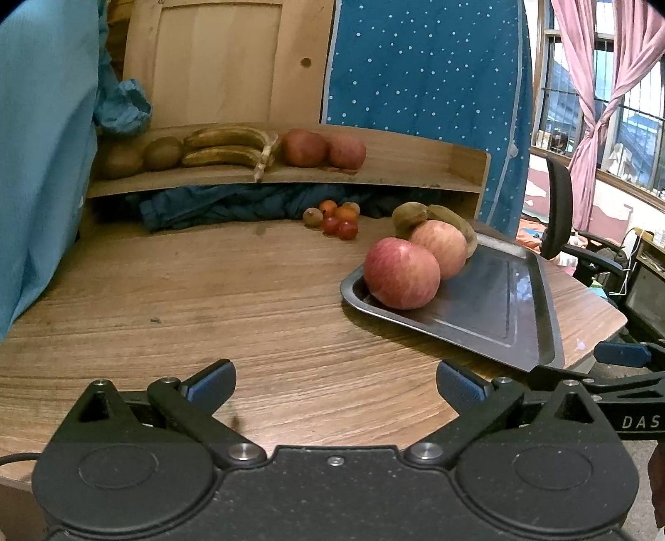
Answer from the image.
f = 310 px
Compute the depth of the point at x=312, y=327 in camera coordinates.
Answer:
23 cm
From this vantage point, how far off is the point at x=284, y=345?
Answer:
21 cm
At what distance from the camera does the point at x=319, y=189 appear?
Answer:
43 cm
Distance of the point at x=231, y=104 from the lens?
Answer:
42 cm
